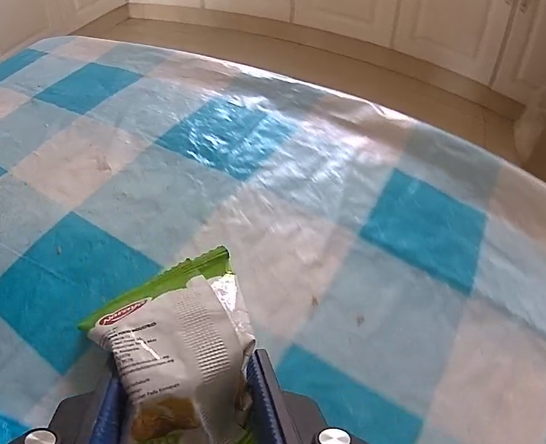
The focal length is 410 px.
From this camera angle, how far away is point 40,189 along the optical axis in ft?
0.569

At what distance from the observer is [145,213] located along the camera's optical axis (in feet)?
0.551

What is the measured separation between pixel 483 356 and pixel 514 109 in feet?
5.092

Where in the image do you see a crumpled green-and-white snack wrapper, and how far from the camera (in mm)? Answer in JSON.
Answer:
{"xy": [184, 379], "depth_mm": 100}

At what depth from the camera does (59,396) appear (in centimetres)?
11.1

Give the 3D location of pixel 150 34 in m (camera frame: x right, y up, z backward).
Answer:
(-0.504, 0.849, -1.622)

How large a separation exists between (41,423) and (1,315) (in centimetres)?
4.8

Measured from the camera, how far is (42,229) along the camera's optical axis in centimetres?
15.7

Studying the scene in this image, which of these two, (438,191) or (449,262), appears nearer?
(449,262)

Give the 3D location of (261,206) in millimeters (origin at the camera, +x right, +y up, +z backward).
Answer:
(-5, 7, -176)

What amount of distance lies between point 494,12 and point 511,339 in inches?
56.72

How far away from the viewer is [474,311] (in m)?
0.150

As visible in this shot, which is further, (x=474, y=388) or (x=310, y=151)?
(x=310, y=151)

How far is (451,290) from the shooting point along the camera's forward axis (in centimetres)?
15.6

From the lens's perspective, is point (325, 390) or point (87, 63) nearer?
point (325, 390)

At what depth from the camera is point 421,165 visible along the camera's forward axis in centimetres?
20.6

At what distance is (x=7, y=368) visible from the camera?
11.4 centimetres

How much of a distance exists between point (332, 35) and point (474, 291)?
154.5cm
